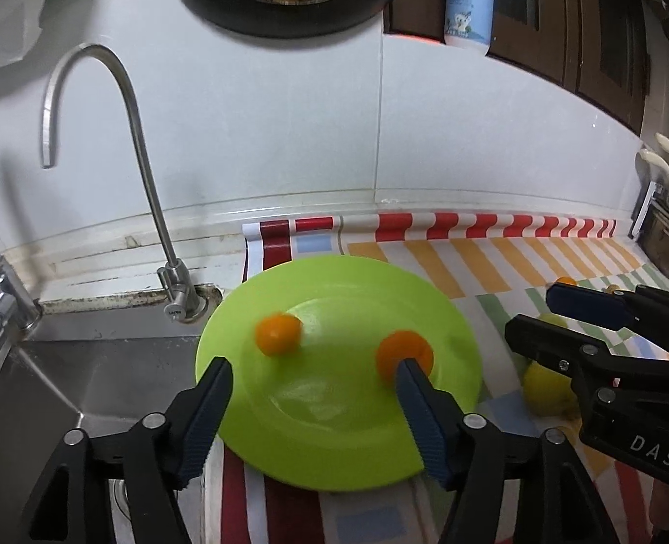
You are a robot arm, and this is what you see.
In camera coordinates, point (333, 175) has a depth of 328 millimeters.
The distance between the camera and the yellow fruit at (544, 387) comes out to 168 millimeters.
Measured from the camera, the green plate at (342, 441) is 169 millimeters away.
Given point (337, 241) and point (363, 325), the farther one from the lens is point (337, 241).
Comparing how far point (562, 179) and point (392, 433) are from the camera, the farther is point (562, 179).
